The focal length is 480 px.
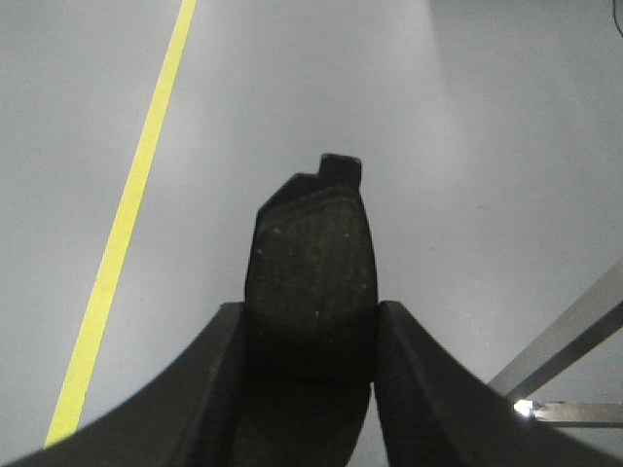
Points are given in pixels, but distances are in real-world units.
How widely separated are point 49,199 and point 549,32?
189.2cm

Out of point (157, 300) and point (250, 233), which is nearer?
point (157, 300)

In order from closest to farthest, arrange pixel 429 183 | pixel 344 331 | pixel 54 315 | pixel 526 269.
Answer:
pixel 344 331
pixel 54 315
pixel 526 269
pixel 429 183

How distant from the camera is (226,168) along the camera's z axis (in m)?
1.404

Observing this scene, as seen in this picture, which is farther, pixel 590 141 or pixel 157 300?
pixel 590 141

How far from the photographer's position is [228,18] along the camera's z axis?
187.9cm

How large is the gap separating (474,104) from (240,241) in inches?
37.33

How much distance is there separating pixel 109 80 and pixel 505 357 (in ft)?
4.710

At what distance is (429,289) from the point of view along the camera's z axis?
1.209 meters

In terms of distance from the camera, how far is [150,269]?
1.194m

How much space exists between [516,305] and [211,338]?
1.224 m

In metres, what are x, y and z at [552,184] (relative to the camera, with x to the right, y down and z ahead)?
(0.715, -0.089, 1.439)

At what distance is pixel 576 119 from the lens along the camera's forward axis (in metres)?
1.623

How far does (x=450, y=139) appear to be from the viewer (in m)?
1.536

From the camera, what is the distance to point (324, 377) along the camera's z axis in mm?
126

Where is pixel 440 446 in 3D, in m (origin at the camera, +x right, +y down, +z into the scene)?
(0.019, 0.034, 0.072)

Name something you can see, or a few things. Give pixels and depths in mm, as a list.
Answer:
- metal bar [565,340]: 623 mm

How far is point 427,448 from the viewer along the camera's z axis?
0.254 ft
